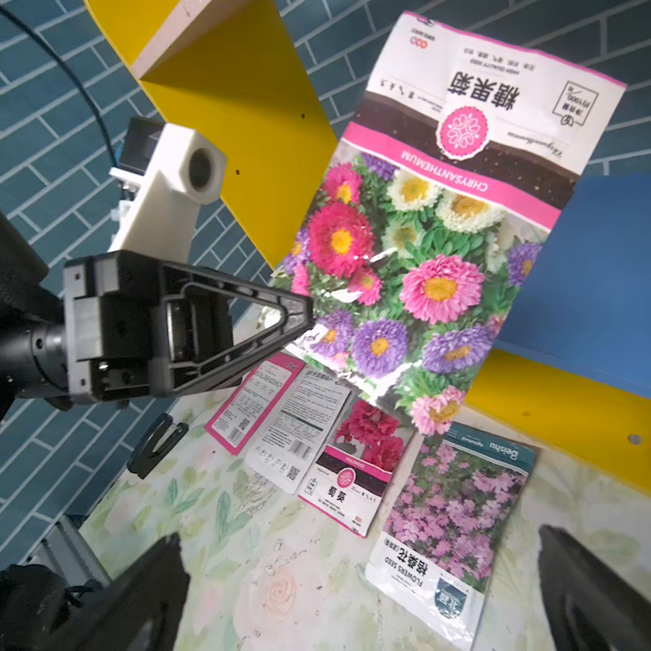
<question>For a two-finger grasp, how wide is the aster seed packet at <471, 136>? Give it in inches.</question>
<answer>4.8 inches</answer>
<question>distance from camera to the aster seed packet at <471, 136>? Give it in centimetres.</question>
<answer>19.2 centimetres</answer>
